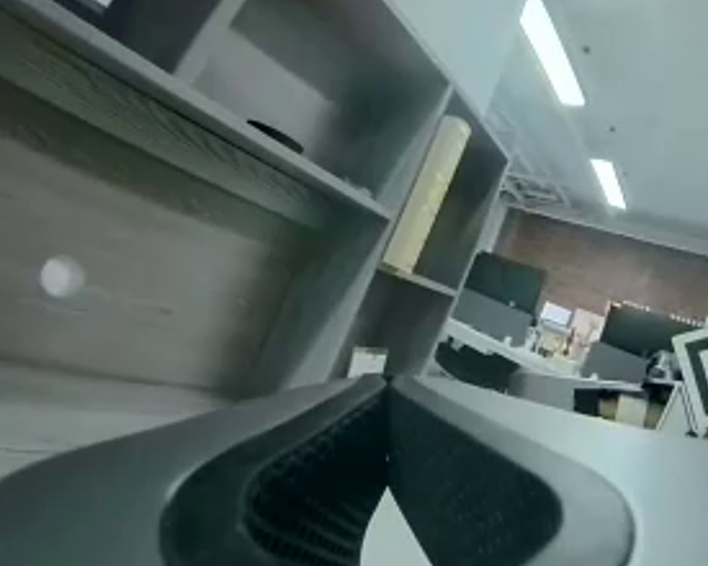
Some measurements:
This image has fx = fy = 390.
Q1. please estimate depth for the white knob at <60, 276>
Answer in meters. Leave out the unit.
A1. 0.382

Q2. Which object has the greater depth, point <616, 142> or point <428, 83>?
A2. point <616, 142>

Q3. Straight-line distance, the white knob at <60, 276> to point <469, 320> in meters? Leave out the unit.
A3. 2.688

